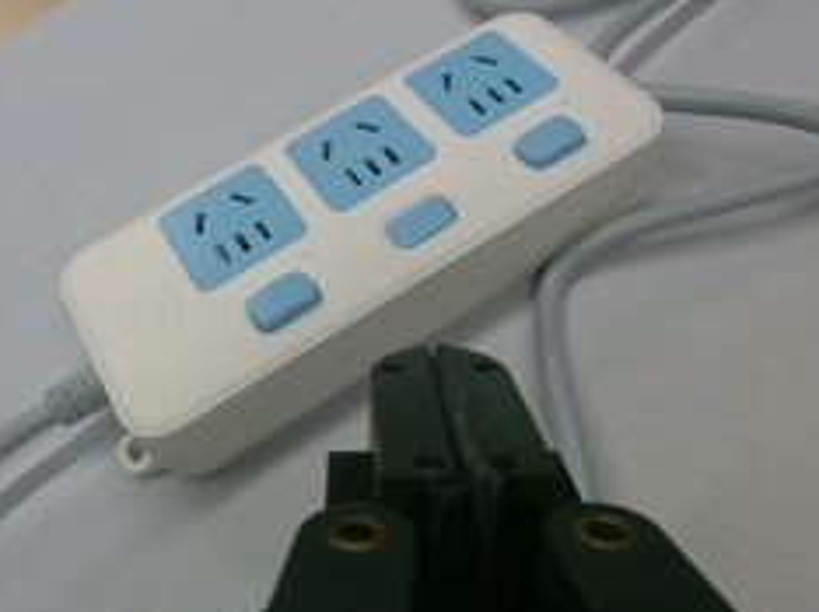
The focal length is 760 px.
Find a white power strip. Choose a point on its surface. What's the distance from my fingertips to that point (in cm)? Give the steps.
Where the fingertips would meet: pixel (435, 407), depth ≈ 11.4 cm
White power strip: pixel (295, 271), depth ≈ 19.8 cm
Ahead = object depth - fingertip depth = 19.8 - 11.4 = 8.4 cm
Right of the fingertips ≈ -2.9 cm
Down from the fingertips ≈ -3.0 cm
Total distance = √(ahead² + right² + down²) = √(8.4² + (-2.9)² + (-3.0)²) = 9.4 cm
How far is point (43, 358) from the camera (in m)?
0.239
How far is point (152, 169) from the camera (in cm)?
27.3
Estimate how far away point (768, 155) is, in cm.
23.1
